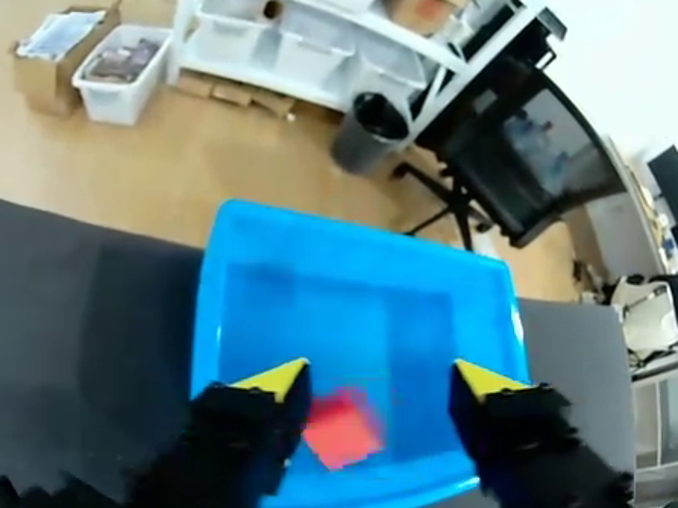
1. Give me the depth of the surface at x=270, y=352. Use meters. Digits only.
0.21
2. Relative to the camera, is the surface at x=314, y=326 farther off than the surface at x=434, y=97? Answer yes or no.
No
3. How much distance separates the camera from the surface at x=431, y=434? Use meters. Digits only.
0.23
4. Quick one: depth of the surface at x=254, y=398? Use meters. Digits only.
0.09
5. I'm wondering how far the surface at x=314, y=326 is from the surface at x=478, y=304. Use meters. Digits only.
0.14
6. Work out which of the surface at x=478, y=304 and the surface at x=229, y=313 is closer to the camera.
surface at x=229, y=313
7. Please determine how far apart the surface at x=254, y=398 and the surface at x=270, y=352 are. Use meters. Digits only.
0.13
